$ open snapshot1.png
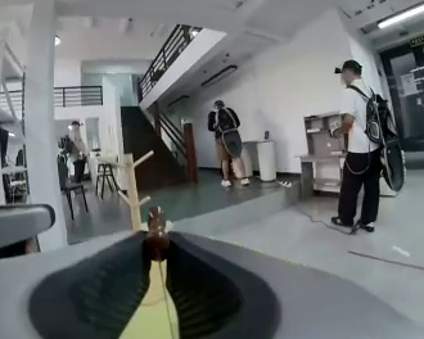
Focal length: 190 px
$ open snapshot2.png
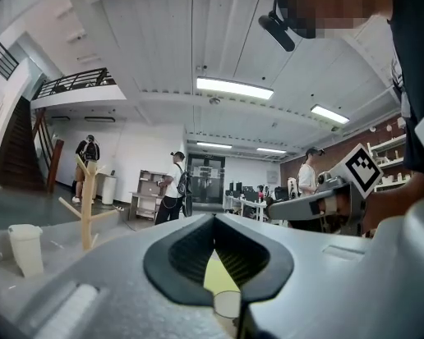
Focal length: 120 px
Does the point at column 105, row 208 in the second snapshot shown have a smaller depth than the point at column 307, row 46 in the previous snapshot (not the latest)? yes
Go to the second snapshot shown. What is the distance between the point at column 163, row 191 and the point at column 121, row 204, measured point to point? 4.3 feet
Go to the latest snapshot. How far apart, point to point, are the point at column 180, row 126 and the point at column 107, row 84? 8.1 feet
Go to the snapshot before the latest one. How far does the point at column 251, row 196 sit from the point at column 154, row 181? 7.0 feet
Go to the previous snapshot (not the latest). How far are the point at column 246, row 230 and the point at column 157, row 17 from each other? 9.6 feet
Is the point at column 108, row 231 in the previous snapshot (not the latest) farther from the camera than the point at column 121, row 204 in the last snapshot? no
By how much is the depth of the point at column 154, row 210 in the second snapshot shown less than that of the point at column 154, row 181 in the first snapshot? 2.8 feet
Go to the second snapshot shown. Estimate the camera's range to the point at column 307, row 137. 12.9 feet
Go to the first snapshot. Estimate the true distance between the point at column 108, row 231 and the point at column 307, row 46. 13.6 feet
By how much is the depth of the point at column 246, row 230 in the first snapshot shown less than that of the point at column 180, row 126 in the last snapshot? 3.9 feet
